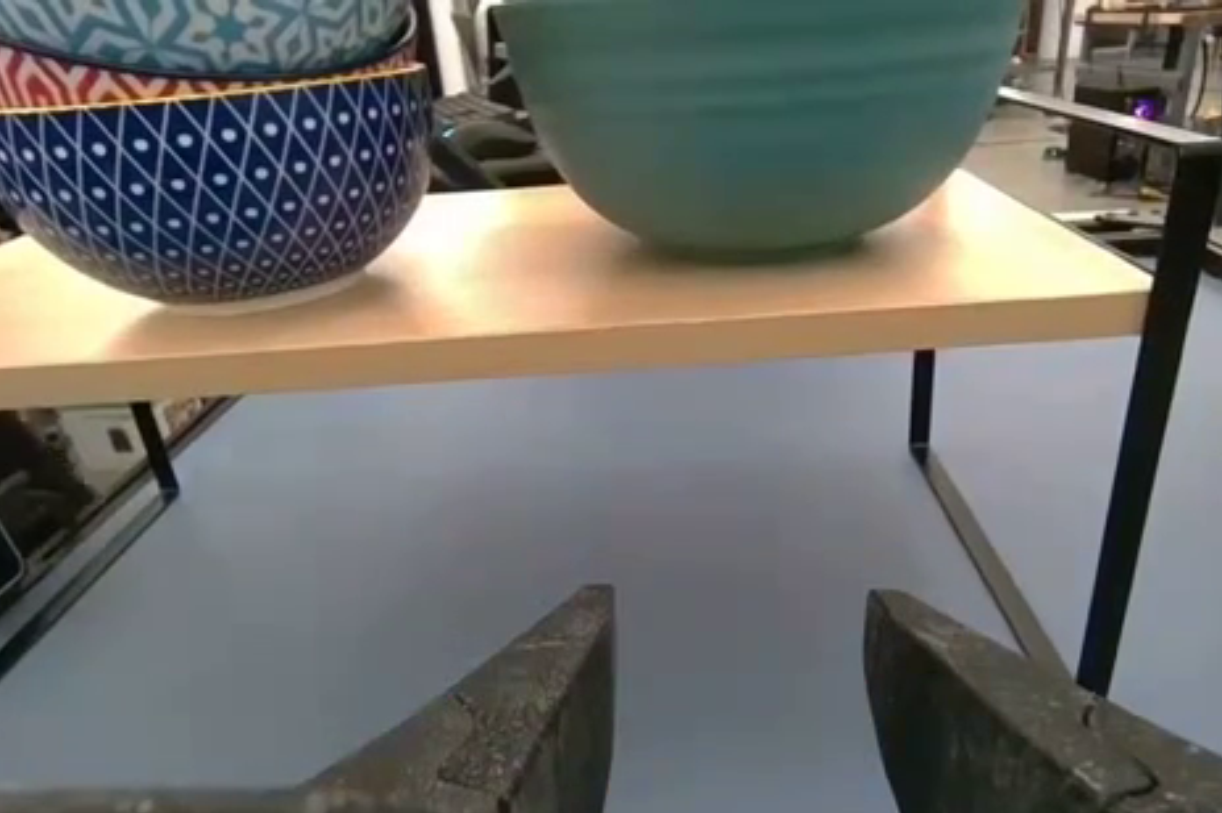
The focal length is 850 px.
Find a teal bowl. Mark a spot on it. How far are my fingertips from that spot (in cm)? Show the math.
Where the fingertips would meet: at (737, 621), depth ≈ 10.9 cm
Teal bowl: at (754, 122), depth ≈ 22.0 cm
Forward = object depth − fingertip depth = 22.0 − 10.9 = 11.1 cm
Right of the fingertips ≈ 1.5 cm
Down from the fingertips ≈ -11.0 cm
Straight-line distance = √(forward² + right² + down²) = √(11.1² + 1.5² + (-11.0)²) = 15.7 cm
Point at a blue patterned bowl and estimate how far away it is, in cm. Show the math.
Location: (212, 198)
Edges: (192, 99), (212, 303)
Size in the image = √((212 − 192)² + (303 − 99)²) = 205 px
Real size ≈ 5.8 cm
Distance = focal length × real size / size in the image = 850 × 5.8 / 205 = 24.0 cm
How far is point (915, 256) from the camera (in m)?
0.260
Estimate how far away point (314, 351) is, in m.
0.228
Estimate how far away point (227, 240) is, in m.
0.231
